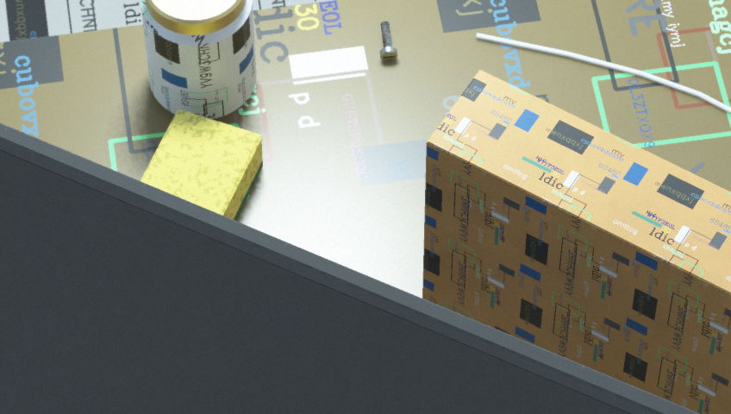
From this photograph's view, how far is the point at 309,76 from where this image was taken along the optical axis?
1854mm

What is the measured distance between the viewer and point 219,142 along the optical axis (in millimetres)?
1785

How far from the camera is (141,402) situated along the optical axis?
139.2 cm

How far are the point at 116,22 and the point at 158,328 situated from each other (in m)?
1.540

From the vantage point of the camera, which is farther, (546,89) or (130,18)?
(130,18)

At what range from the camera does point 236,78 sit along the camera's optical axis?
1807 mm

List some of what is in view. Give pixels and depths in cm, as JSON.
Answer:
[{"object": "bolt", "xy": [387, 44], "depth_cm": 185.8}]

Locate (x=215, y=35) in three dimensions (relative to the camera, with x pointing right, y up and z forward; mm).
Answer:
(-93, 106, 1763)

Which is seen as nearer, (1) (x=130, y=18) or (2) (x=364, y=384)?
(2) (x=364, y=384)

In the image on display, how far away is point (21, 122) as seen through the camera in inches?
72.22

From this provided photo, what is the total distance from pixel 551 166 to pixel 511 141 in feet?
0.083

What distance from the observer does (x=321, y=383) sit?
1.288 metres

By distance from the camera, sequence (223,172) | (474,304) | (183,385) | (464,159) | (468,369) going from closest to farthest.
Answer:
1. (468,369)
2. (183,385)
3. (464,159)
4. (474,304)
5. (223,172)

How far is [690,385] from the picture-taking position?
148.7cm

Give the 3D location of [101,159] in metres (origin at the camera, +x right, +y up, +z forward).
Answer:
(-0.169, 0.030, 1.818)

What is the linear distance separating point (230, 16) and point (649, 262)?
0.431 meters

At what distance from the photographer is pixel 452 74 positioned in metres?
1.855

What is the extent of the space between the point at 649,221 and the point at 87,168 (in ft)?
1.055
